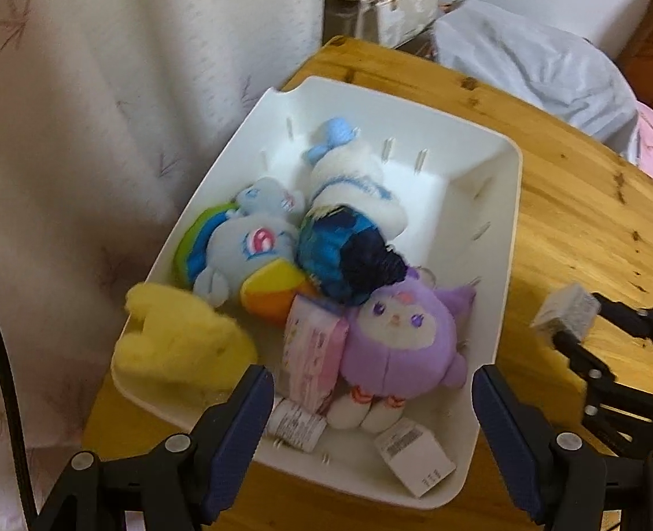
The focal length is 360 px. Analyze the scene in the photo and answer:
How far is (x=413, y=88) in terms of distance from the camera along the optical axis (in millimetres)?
403

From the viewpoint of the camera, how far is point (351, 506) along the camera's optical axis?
8.59 inches

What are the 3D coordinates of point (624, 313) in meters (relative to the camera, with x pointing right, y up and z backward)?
(0.252, -0.040, -0.221)

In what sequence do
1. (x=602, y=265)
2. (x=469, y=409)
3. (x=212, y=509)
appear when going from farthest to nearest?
(x=602, y=265)
(x=469, y=409)
(x=212, y=509)

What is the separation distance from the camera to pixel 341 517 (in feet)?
0.70

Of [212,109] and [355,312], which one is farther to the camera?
[212,109]

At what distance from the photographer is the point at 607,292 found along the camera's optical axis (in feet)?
0.93

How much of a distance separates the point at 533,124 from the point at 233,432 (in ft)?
1.61

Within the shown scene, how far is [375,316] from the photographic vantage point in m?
0.22

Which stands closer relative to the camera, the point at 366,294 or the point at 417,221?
the point at 366,294

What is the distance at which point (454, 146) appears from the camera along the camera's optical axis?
0.966ft

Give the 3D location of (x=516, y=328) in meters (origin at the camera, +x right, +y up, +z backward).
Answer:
(0.163, -0.055, -0.273)

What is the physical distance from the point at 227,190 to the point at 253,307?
10.6 cm

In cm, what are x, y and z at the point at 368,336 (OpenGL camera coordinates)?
(2.5, -4.3, -21.3)

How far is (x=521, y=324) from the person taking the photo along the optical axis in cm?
27.5

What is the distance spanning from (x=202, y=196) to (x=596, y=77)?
0.73 metres

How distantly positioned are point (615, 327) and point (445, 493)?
259mm

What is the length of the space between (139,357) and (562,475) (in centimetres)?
19.0

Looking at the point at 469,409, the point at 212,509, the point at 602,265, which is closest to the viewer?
the point at 212,509

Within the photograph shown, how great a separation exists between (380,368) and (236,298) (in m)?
0.10

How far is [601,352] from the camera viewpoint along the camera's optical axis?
25.8 centimetres

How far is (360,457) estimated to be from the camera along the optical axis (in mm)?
222
